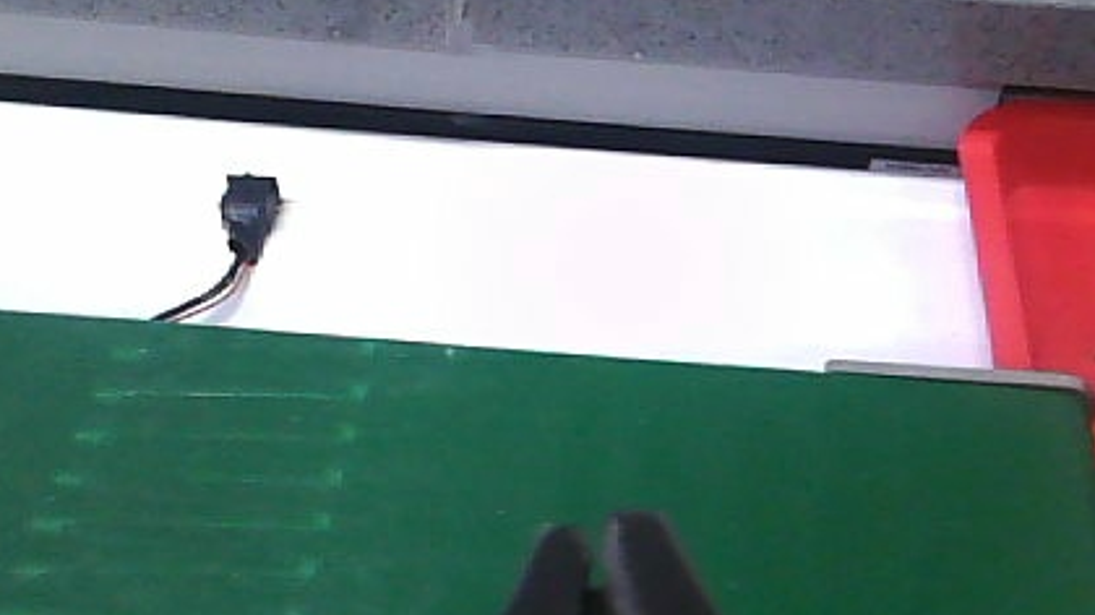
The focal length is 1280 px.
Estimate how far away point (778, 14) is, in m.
0.491
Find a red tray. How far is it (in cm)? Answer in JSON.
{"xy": [1075, 183], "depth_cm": 53.3}
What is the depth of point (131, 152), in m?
0.562
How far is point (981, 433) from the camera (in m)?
0.368
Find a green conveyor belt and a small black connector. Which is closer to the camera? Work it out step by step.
Green conveyor belt: pixel (89, 561), depth ≈ 34.1 cm
Small black connector: pixel (251, 199), depth ≈ 51.6 cm
Depths: 34.1 < 51.6
Closer to the camera: green conveyor belt
